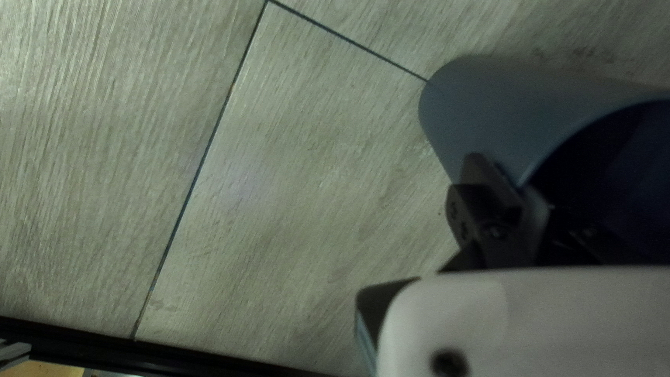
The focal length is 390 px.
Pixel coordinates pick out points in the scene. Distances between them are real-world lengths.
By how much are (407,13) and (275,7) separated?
3.20 inches

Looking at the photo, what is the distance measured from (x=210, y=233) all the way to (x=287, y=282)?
0.08 meters

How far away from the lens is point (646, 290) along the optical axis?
0.262 feet

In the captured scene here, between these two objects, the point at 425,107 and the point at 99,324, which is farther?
the point at 99,324

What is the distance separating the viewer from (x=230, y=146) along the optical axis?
0.891ft

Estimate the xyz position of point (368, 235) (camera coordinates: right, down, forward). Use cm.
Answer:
(2.8, 3.9, 33.3)

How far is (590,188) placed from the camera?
200 millimetres

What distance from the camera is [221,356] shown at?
1.249 ft

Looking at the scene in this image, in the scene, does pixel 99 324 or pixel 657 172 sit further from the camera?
pixel 99 324

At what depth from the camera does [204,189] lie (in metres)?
0.28

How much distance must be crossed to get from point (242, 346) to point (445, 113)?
290mm

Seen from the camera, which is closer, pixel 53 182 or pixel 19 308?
pixel 53 182

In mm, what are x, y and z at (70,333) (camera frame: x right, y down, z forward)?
(-220, 121, 330)

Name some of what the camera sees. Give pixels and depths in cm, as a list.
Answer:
- tilted blue-grey cup (491, 118): 16.8 cm

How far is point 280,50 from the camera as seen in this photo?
9.62 inches

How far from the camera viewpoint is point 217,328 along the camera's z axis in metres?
0.36

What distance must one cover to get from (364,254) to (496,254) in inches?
9.36

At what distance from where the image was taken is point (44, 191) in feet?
0.87
